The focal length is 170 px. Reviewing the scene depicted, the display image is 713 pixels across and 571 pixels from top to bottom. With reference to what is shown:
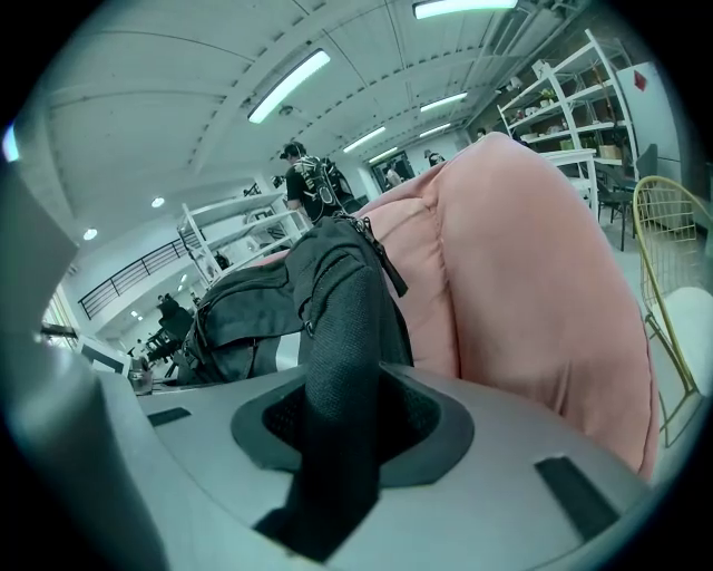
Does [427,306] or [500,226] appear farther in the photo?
[427,306]

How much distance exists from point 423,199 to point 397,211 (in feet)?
0.14

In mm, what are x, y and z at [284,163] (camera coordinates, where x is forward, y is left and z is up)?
(3707, 1897, 3170)

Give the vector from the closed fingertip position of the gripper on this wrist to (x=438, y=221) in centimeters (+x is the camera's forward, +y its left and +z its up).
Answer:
(9.1, -11.2, 13.3)

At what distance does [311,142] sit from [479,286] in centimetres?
483.9

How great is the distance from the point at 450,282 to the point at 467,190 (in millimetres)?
108

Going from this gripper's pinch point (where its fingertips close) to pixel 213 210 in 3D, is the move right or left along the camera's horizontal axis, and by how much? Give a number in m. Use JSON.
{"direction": "left", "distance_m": 1.966}

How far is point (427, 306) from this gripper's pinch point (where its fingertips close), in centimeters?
13.3

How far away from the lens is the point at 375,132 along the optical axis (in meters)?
3.36

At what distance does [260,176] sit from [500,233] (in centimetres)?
442.4

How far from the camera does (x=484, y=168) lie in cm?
13.3

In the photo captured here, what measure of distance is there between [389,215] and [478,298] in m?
0.15

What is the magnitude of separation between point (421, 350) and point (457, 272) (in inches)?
3.99

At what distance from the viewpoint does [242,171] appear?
9.070 feet

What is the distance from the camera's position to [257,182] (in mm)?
3122

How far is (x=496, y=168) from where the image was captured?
0.12m

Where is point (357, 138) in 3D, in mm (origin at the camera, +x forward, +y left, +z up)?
(4097, -16, 4280)

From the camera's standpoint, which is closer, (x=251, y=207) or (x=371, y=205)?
(x=371, y=205)

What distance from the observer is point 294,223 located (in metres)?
3.55

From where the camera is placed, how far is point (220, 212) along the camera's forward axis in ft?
6.59

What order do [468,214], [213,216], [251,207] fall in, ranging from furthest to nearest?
[251,207], [213,216], [468,214]

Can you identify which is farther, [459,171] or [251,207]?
[251,207]

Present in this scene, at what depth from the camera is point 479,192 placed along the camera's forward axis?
0.14m

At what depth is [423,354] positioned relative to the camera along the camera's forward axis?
188 mm

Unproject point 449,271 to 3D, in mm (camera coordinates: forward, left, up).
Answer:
(186, -111, 14)

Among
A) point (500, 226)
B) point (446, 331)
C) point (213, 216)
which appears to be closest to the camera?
point (500, 226)
